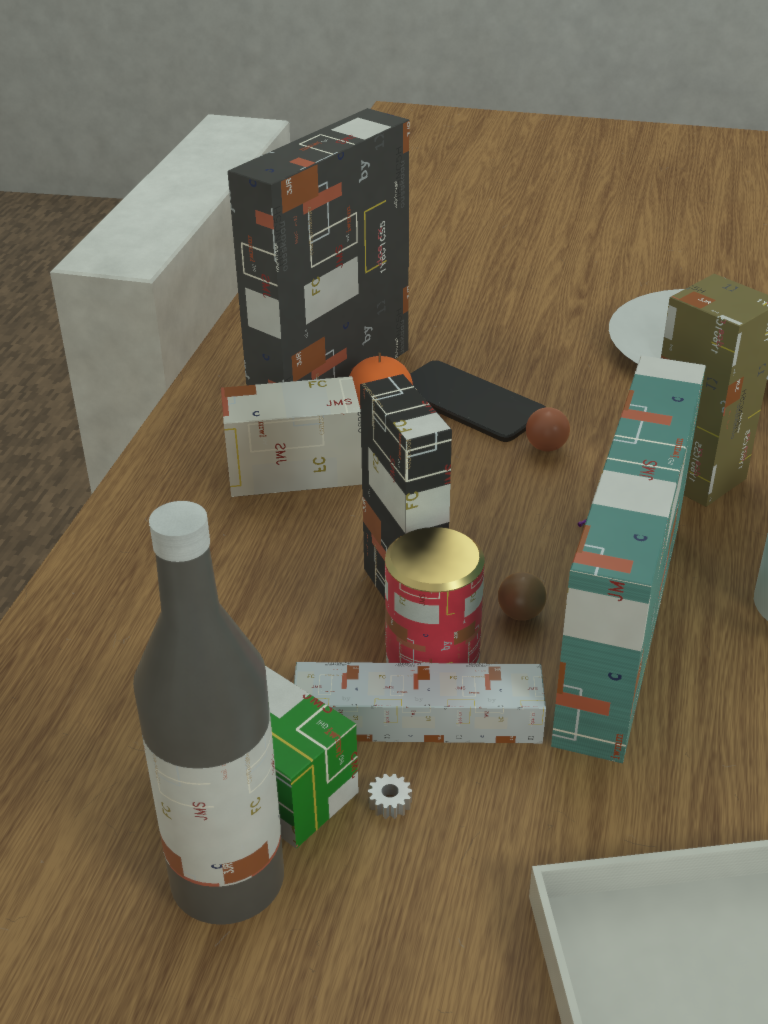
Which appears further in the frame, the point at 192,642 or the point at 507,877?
the point at 507,877

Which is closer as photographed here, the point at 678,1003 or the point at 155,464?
the point at 678,1003

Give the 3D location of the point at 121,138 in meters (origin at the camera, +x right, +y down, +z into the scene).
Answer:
(-0.817, -1.163, 3.880)

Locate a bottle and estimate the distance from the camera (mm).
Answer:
(207, 735), 695 mm

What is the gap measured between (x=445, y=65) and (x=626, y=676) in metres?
3.061

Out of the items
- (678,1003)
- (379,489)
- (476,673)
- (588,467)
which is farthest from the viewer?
(588,467)

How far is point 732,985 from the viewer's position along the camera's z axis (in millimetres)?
761

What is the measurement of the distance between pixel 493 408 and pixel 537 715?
1.461 feet

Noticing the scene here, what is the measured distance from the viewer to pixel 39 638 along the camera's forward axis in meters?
1.016

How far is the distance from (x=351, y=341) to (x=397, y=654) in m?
0.440

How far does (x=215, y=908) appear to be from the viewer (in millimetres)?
791

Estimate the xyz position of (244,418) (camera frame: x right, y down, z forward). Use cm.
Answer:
(-12.6, -8.4, 112.2)

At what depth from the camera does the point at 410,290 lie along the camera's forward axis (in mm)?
1493

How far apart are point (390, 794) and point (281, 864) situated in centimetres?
10.3

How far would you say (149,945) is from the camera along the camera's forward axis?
0.790m

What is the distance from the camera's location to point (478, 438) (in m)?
1.241

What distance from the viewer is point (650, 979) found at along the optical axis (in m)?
0.765

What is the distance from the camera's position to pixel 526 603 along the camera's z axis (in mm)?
1003
